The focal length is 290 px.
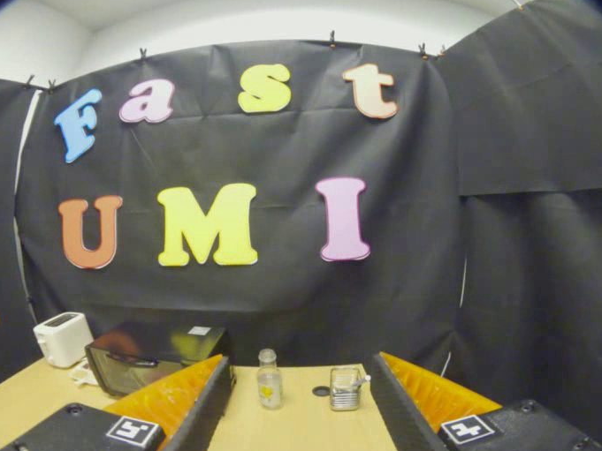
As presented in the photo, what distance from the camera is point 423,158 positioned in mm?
848

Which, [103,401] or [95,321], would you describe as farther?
[95,321]

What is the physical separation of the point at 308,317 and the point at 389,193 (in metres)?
0.478

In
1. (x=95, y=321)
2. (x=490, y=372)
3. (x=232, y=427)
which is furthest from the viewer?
(x=95, y=321)

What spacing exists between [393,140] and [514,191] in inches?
15.55

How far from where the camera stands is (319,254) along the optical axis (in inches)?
32.08

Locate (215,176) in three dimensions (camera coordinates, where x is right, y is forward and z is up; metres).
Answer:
(-0.251, 0.826, 0.169)

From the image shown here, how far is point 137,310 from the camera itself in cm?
78.3

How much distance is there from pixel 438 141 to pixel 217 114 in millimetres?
706

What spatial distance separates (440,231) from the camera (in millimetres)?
826

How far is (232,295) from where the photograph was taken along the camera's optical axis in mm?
805

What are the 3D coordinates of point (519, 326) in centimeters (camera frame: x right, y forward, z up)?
(55.1, 53.5, -26.6)

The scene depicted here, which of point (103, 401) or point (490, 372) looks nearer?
point (103, 401)

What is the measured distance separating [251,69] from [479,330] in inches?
46.41

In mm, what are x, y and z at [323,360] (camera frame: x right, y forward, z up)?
(68, 803, -466)

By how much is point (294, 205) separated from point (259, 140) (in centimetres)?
24.8

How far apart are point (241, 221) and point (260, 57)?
65.3cm

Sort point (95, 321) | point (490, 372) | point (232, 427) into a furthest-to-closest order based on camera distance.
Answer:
point (95, 321)
point (490, 372)
point (232, 427)

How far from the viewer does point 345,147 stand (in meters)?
0.850

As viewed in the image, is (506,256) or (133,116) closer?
(506,256)

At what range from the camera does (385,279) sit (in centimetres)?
82.7

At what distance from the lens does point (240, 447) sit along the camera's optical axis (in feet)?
1.305

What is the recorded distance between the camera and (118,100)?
807 mm
